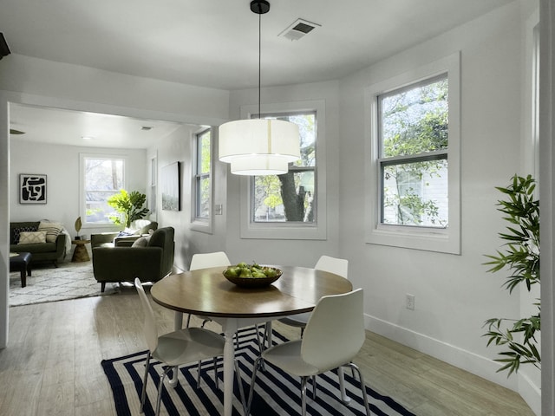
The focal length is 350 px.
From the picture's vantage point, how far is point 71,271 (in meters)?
5.95

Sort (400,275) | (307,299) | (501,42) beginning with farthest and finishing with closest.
(400,275), (501,42), (307,299)

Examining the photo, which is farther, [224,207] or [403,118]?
[224,207]

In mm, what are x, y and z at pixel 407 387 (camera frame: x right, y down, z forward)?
(833, 1156, 2230)

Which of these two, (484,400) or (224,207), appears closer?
(484,400)

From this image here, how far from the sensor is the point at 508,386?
2.21 m

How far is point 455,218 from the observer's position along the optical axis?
2500 millimetres

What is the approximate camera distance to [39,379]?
7.69ft

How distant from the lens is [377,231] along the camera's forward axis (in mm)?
3123

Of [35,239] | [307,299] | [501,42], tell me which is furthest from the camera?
[35,239]

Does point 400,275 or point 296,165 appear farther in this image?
point 296,165

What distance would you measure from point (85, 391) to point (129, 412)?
0.44 meters

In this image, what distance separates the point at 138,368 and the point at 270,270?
4.16 ft

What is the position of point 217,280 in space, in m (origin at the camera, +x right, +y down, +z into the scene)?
(-0.38, 0.46, 2.21)

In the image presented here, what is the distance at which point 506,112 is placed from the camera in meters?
2.21

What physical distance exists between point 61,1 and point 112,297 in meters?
3.34

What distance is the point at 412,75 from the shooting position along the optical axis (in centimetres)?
282

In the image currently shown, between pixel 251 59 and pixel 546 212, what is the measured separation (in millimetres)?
2877

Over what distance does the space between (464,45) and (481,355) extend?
2.16 m

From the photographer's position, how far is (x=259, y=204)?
12.6 ft

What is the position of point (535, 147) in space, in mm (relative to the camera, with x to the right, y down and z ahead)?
(1460, -341, 1966)

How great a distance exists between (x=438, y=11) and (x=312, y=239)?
2192mm

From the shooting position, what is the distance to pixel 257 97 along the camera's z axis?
3.81 m
